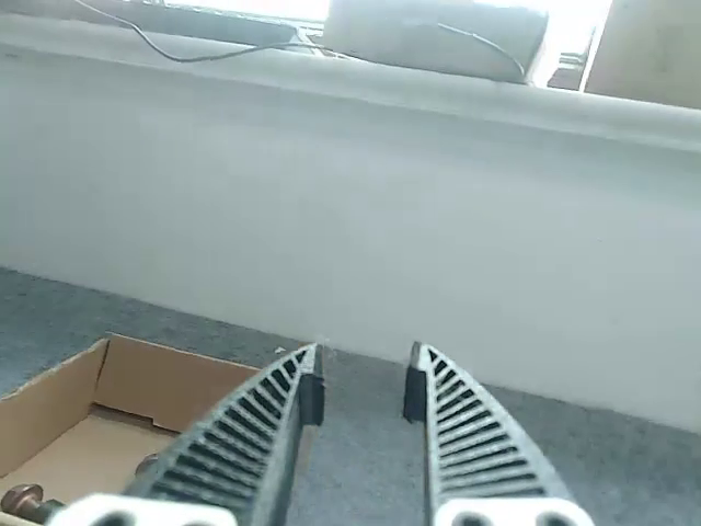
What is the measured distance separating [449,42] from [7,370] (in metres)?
0.43

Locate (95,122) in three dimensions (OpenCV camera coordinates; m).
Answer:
(-0.265, -0.140, 0.492)

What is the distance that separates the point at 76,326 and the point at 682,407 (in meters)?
0.55

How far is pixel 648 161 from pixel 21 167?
605 millimetres

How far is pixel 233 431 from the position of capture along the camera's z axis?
0.09 metres

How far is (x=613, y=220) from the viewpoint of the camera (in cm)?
40.5

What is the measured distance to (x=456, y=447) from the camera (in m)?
0.09

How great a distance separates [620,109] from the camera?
1.174 ft

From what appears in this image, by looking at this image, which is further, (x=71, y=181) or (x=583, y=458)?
(x=71, y=181)

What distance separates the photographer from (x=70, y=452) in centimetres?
30.8

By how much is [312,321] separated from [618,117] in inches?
12.52

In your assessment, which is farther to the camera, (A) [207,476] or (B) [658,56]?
(B) [658,56]

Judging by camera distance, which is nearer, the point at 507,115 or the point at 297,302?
the point at 507,115

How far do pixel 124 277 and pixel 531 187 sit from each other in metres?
0.42

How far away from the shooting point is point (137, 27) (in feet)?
1.41

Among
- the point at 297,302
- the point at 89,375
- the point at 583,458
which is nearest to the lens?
the point at 89,375

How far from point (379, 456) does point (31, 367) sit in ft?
0.93

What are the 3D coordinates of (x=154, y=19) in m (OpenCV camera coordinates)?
(-0.184, -0.216, 0.438)

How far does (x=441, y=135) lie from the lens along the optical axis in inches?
16.46

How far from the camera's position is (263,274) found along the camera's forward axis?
0.49 metres

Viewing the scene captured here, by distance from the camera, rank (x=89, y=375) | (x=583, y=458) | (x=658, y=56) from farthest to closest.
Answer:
(x=658, y=56) > (x=583, y=458) > (x=89, y=375)

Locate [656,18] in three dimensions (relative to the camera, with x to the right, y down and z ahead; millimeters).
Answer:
(237, -198, 398)

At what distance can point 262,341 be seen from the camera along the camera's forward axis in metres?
0.48
